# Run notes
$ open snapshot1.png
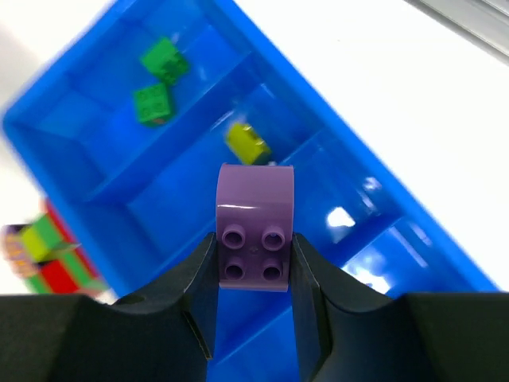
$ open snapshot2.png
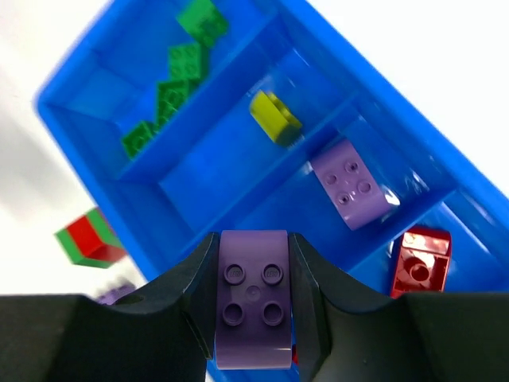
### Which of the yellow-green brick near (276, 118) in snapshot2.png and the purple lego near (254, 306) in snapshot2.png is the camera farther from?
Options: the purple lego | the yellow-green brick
the yellow-green brick

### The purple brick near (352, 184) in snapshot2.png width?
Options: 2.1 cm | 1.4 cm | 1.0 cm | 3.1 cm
3.1 cm

